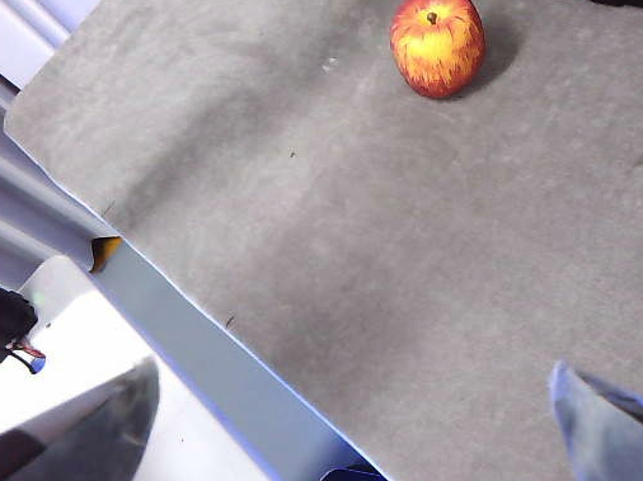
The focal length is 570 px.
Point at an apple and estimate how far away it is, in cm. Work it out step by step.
Pixel: (437, 41)
Edges: (395, 63), (480, 20)
Size in the image = √((480 - 395)² + (63 - 20)²) = 95 px
True size ≈ 6.7 cm
Distance from the camera = focal length × true size / size in the image = 570 × 6.7 / 95 = 40.2 cm
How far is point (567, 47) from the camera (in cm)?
43.1
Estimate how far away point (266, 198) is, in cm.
49.1
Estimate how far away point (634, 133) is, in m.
0.378
